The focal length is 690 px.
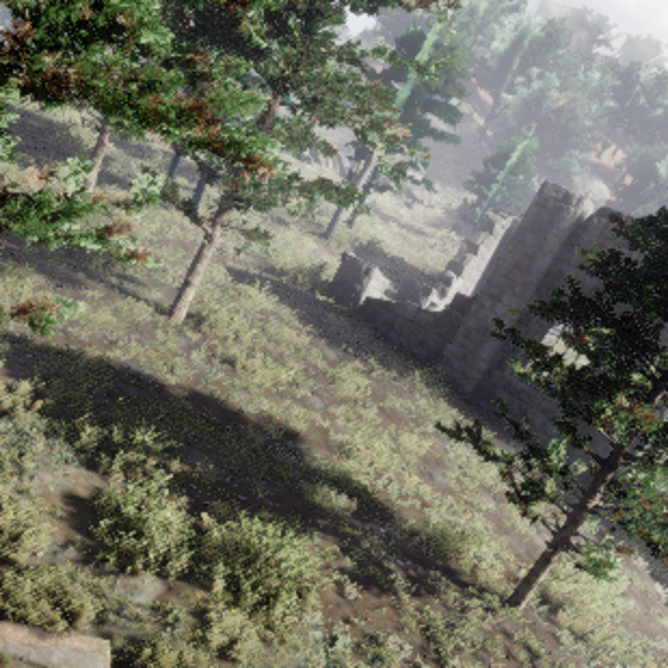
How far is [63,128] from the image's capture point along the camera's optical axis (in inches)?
1290

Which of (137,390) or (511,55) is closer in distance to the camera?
(137,390)

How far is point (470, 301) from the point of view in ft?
73.5

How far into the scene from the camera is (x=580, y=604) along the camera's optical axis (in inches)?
499

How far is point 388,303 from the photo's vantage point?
2372 cm

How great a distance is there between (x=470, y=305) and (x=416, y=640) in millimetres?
13876

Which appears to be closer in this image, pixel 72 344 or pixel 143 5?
pixel 143 5

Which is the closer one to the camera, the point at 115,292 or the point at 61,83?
the point at 61,83

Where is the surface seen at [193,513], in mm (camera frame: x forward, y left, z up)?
(9933, 2111, -2697)

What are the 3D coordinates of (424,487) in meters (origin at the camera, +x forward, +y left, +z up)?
(14.46, -1.84, -3.24)

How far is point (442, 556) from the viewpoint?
12.1 metres

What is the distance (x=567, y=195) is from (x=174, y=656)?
700 inches

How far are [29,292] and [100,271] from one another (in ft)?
12.6

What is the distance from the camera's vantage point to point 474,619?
10.8 m

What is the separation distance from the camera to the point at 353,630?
9414 millimetres

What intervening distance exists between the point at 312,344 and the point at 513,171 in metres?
31.8

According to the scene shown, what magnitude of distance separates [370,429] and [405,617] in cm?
591

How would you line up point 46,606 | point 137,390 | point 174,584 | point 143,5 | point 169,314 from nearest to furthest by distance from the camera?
point 143,5
point 46,606
point 174,584
point 137,390
point 169,314

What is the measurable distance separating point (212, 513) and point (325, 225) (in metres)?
23.9

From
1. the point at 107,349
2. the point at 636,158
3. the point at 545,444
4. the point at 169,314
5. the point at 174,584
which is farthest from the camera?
the point at 636,158

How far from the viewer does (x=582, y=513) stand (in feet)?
37.4

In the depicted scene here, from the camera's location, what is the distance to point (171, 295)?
1876 cm

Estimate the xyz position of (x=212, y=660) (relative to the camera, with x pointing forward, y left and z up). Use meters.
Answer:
(7.28, 1.36, -3.73)
